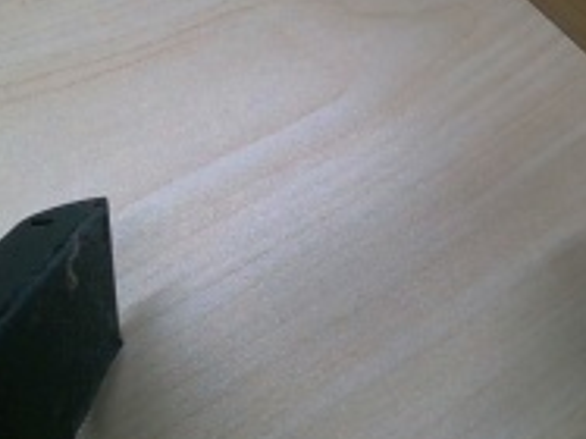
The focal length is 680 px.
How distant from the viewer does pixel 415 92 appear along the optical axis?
0.408ft

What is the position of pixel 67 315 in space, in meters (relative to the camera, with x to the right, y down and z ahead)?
(-0.025, 0.011, 0.078)

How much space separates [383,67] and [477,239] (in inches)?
1.52

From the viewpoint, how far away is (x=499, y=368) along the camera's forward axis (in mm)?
100

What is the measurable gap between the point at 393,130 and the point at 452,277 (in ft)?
0.10

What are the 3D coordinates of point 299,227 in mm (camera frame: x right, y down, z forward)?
(1, 1, 112)

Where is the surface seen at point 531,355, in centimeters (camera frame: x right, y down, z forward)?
(3.6, 2.0, 10.1)

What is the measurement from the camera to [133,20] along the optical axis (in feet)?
0.44

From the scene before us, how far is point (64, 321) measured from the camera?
0.254 ft

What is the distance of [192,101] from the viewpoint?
0.12m

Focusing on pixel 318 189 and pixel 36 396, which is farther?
pixel 318 189

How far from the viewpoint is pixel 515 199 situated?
113 millimetres

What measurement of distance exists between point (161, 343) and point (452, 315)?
0.146 feet

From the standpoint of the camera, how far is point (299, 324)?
0.342 feet

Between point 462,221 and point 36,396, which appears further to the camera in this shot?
point 462,221

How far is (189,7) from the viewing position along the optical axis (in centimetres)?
13.5

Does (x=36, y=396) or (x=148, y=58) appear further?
(x=148, y=58)

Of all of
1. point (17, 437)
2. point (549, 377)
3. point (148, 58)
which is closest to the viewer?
point (17, 437)

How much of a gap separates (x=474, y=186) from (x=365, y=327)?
32mm

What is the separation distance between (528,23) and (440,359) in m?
0.07

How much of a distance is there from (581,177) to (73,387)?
87 mm

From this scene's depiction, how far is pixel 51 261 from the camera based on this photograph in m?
0.08

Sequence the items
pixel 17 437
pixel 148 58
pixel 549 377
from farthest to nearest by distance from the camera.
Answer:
pixel 148 58, pixel 549 377, pixel 17 437
